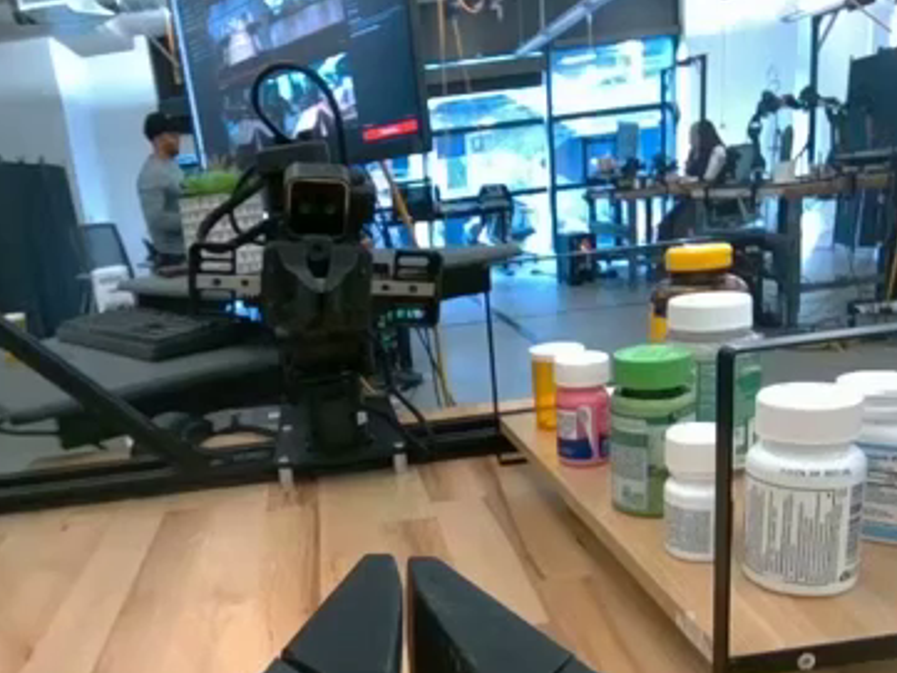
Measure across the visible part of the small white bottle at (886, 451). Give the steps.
True size ≈ 8.8 cm
Endpoints: (881, 372), (892, 543)
Size in pixels = sqrt((892 - 881)^2 + (543 - 372)^2) = 171 px
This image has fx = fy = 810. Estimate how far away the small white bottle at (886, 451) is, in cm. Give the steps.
Depth = focal length * true size / size in pixels = 810 * 8.8 / 171 = 41.7 cm
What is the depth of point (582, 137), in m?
4.78
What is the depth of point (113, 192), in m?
5.01
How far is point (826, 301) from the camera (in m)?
4.16
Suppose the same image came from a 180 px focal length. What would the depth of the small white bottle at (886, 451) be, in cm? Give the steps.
Depth = focal length * true size / size in pixels = 180 * 8.8 / 171 = 9.3 cm
